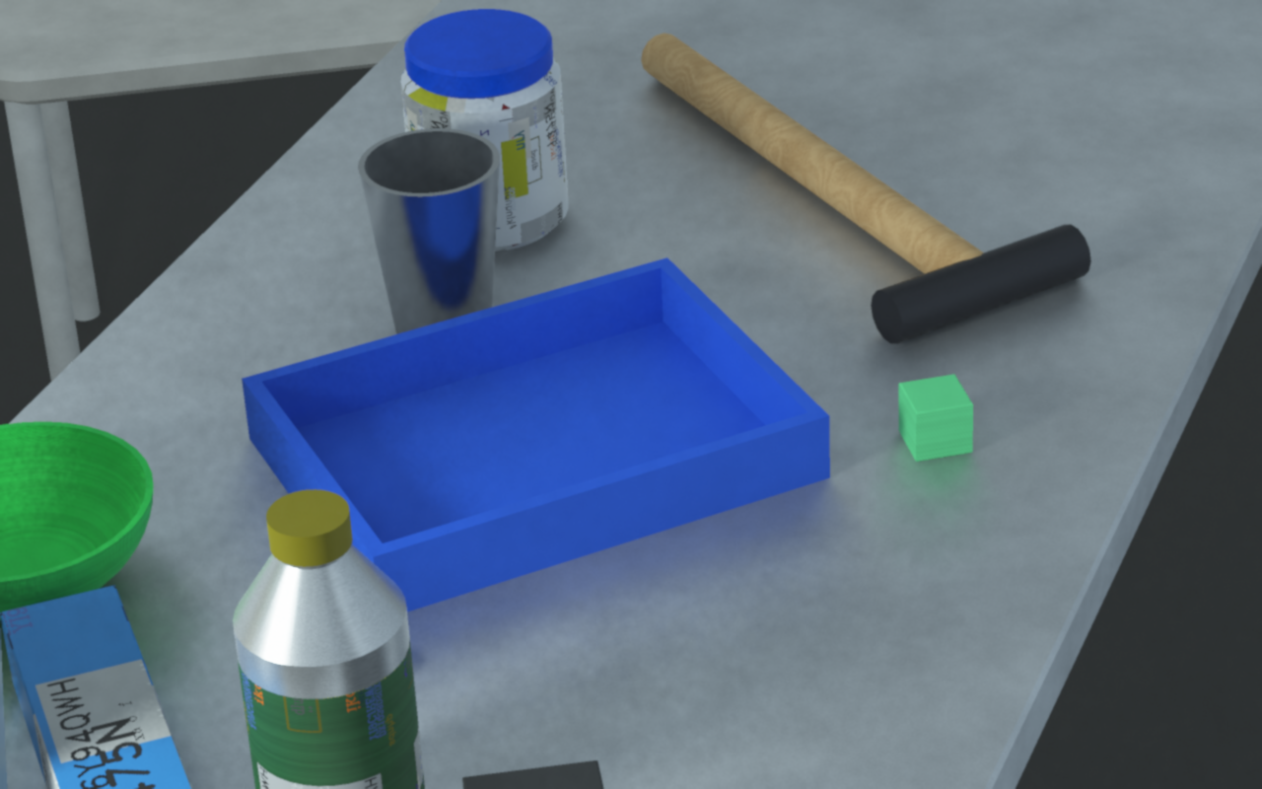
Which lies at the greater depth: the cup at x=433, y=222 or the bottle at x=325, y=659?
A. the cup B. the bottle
A
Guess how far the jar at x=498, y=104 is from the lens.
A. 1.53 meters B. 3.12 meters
A
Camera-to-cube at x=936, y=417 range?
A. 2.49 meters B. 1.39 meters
B
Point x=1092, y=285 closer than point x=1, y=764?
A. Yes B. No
B
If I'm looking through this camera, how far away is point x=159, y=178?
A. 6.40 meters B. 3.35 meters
B
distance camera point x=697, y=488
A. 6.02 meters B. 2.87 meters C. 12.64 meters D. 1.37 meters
D
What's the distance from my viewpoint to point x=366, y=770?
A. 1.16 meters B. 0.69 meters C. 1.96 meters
A
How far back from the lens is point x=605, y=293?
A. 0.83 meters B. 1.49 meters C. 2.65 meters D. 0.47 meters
B
